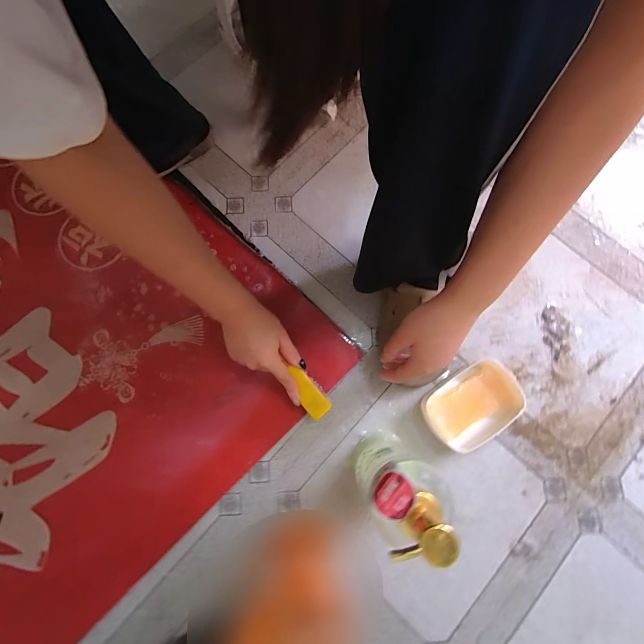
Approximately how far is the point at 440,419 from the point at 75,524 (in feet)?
1.632

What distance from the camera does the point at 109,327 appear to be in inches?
17.48

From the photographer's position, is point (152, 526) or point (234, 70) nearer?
point (152, 526)

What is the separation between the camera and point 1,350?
1.436ft

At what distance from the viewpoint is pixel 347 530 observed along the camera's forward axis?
15.92 inches

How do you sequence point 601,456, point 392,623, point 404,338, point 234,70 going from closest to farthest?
point 404,338
point 392,623
point 601,456
point 234,70

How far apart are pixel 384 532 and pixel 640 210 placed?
620 millimetres

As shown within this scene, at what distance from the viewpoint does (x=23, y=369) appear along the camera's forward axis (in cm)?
43.3

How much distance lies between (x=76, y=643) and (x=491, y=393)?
1.981ft

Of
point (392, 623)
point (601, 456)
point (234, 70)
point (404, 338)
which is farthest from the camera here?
point (234, 70)

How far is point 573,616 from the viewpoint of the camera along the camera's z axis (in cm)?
38.8

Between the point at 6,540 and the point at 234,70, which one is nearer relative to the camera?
the point at 6,540

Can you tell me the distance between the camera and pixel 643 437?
1.392 ft

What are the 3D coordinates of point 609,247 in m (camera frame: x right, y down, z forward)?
(0.442, -0.114, 0.479)

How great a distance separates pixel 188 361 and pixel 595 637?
626mm

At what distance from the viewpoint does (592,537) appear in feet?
1.317

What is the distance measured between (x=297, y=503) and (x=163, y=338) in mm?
291

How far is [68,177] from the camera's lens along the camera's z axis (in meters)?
0.234

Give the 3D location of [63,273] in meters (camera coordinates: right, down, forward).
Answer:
(-0.384, -0.071, 0.457)

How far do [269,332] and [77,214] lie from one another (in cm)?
20.6

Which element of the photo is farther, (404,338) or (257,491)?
(257,491)

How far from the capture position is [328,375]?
1.401 ft

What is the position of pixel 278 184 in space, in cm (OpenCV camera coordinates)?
(-7.0, -21.7, 49.0)
